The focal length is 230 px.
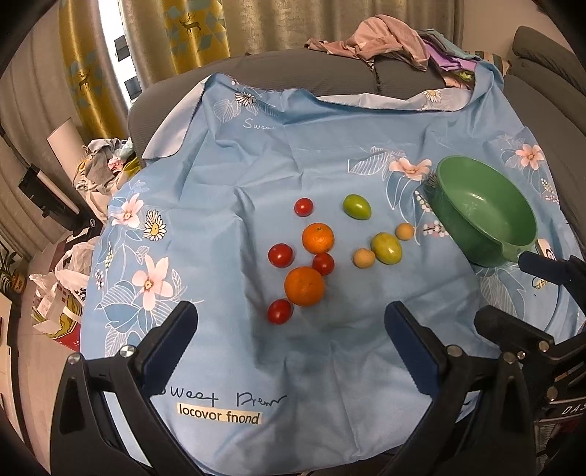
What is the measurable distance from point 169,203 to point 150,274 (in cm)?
14.9

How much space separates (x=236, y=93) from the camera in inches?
19.14

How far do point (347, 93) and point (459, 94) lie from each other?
1.281 ft

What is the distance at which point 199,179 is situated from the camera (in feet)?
1.379

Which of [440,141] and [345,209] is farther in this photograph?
[440,141]

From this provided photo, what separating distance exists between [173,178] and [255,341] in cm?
37.7

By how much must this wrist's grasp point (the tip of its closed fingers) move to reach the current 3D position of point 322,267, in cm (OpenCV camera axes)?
(3.4, -0.1, 13.8)

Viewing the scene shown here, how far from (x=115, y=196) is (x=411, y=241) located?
0.638 m

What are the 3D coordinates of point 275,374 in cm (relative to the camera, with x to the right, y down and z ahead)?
(-1.7, 12.7, 18.4)

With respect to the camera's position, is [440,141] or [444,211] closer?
[444,211]

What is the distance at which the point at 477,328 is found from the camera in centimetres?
8.7

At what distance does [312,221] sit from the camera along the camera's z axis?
33.6 cm

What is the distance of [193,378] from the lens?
203mm

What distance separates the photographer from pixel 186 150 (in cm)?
48.3

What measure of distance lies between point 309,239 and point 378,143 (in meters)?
0.325

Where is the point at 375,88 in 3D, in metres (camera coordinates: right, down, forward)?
(0.251, -0.460, 0.539)

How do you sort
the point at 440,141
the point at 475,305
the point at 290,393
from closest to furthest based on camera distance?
the point at 290,393 < the point at 475,305 < the point at 440,141

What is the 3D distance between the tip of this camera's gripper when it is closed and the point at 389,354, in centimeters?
14.0

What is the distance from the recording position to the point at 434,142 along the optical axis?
445 mm

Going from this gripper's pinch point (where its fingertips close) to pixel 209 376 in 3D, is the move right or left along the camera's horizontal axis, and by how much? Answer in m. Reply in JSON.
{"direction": "left", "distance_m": 0.094}

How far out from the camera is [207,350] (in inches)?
8.91

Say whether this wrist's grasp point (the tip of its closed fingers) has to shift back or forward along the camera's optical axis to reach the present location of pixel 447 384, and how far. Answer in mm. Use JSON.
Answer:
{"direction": "back", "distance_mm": 84}

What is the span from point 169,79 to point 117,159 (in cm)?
30.1

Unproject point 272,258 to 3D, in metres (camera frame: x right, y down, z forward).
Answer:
(-0.027, 0.024, 0.281)

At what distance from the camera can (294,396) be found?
0.176m

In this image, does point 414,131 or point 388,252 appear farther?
point 414,131

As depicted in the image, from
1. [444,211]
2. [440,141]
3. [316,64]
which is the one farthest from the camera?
[316,64]
